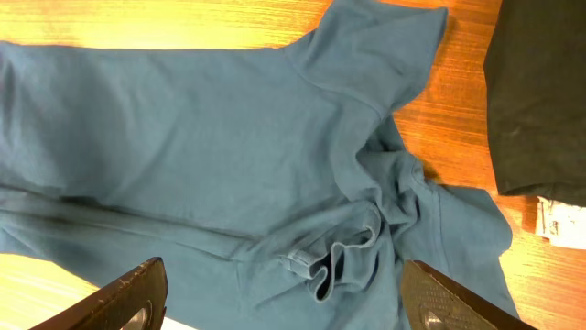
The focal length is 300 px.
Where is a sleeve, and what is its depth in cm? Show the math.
Pixel: (364, 55)
Opposite edges: (322, 20), (428, 70)
Size in pixels = √((428 - 322)² + (70 - 20)²) = 117 px
Physical size ≈ 14.1 cm
Depth = focal length × physical size / size in pixels = 300 × 14.1 / 117 = 36.2 cm
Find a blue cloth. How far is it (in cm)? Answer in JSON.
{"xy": [216, 159], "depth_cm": 38.2}
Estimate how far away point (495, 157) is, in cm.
26.5
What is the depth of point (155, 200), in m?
0.391
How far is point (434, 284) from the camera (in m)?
0.075
